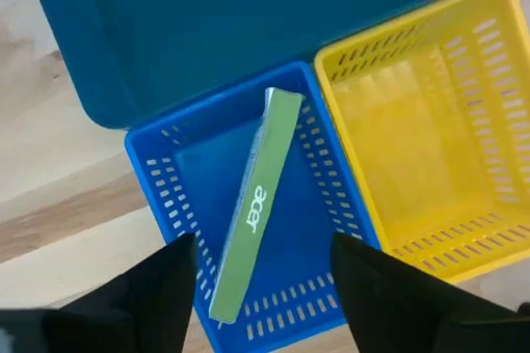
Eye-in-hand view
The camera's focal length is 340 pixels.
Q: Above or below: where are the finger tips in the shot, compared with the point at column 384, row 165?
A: The finger tips appear below the point at column 384, row 165 in the shot.
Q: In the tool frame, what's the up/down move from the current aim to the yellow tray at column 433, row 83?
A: 0.046 m up.
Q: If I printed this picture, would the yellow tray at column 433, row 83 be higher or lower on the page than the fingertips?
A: In the picture, the yellow tray at column 433, row 83 appears higher than the fingertips.
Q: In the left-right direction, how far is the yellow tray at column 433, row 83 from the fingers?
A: Something like 0.131 m right.
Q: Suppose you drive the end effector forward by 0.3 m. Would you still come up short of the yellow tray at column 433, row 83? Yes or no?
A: no
